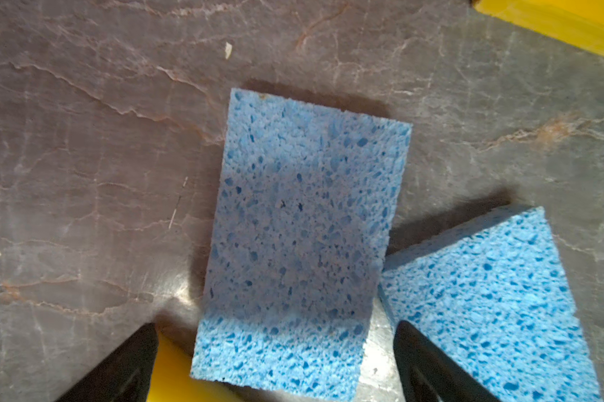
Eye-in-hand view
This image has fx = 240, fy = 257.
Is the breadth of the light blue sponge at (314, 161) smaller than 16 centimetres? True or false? True.
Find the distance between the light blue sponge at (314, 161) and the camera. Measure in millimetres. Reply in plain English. The distance between the lens and the light blue sponge at (314, 161) is 102 millimetres.
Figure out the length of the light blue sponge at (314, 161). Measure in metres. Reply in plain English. The length of the light blue sponge at (314, 161) is about 0.121 metres.
